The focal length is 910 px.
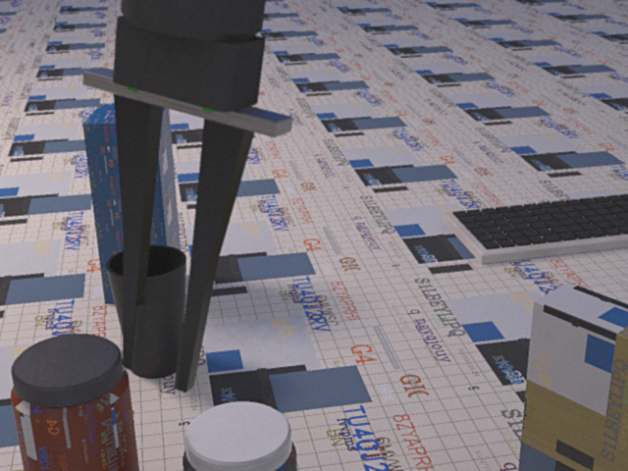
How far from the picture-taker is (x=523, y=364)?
847mm

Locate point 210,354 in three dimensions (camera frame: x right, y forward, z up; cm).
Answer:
(-9.9, 87.1, -11.4)

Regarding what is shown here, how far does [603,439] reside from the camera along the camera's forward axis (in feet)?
1.953

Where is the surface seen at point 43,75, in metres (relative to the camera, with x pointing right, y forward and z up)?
(-0.566, 1.904, 0.336)

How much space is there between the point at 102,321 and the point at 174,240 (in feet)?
0.377

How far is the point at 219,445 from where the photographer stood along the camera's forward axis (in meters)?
0.571

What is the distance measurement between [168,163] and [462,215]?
1.265 feet

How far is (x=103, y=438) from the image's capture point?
567mm

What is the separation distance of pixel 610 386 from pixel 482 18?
6.348 ft

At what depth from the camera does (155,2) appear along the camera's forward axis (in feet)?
1.027

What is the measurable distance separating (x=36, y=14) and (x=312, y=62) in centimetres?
101.0

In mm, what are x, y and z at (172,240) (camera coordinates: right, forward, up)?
(-151, 967, -6)

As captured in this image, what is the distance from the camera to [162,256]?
0.845 m

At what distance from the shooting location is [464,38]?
7.063 feet

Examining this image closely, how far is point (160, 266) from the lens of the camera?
33.40 inches

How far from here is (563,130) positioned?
4.890 ft

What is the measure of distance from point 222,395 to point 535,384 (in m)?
0.298
